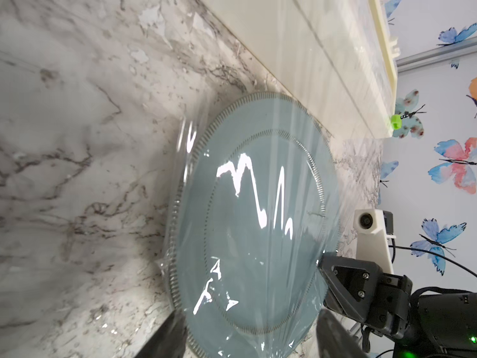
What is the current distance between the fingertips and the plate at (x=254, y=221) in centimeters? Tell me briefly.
That's about 9.0 cm.
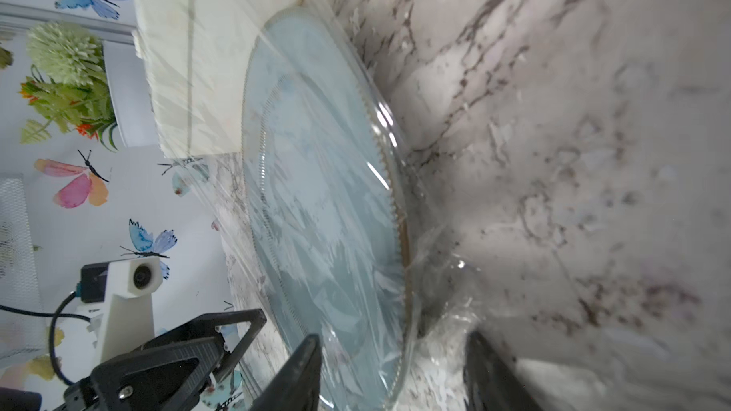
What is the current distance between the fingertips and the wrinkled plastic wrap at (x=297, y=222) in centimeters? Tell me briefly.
That's about 9.9 cm.
